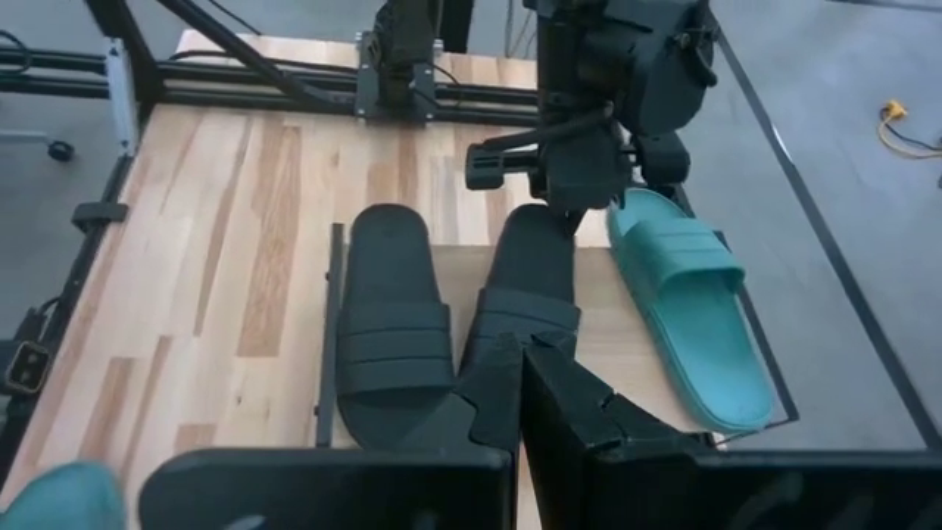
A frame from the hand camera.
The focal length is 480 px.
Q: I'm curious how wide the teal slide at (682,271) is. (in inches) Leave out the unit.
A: 3.7
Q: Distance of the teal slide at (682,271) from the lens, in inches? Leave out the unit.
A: 17.0
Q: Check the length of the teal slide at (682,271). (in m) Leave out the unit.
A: 0.263
